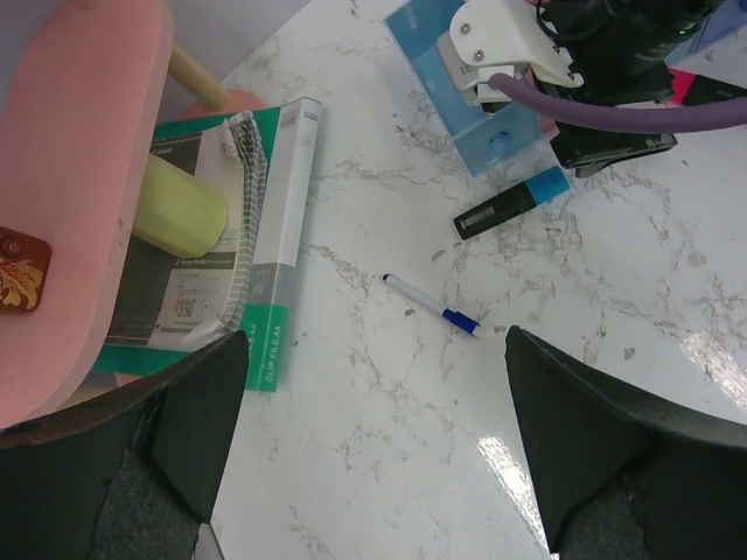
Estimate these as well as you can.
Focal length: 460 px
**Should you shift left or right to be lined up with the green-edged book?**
left

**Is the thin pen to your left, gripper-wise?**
no

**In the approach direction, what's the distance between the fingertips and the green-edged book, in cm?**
23.8 cm

